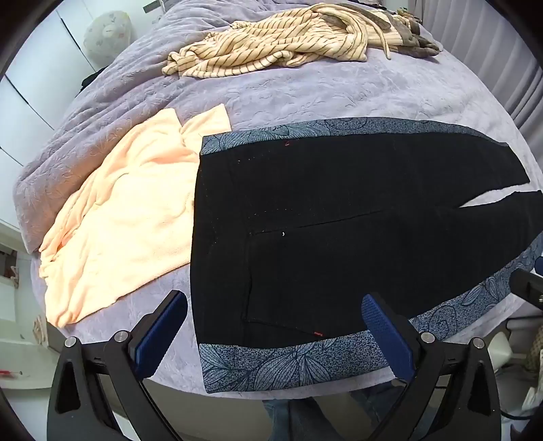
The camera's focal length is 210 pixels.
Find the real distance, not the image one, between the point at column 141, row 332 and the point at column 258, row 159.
Approx. 0.259 m.
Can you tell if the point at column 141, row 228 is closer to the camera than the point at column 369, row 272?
No.
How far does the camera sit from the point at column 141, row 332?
Approx. 0.068 m.
